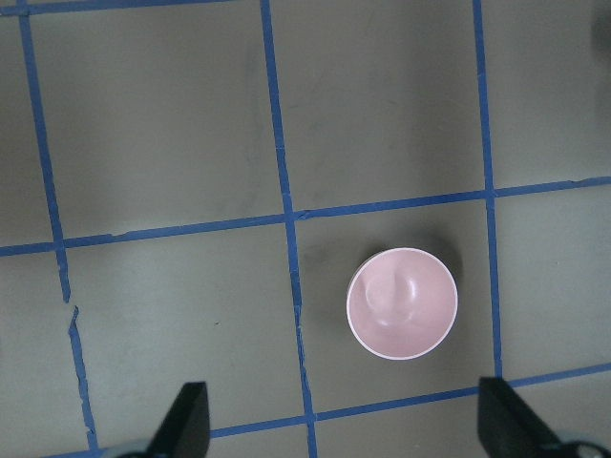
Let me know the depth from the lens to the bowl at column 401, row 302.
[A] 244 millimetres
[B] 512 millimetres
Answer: B
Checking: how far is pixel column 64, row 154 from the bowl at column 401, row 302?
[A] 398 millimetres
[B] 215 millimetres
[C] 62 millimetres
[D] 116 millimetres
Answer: A
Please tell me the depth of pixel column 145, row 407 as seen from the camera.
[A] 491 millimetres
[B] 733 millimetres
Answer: A
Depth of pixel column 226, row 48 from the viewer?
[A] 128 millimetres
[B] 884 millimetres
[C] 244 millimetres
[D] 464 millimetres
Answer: D
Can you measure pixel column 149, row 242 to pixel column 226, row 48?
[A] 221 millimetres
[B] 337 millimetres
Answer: A
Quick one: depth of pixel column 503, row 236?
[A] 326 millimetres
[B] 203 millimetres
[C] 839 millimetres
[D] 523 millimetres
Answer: D
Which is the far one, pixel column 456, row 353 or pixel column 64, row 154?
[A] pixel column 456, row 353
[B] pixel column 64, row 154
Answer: A
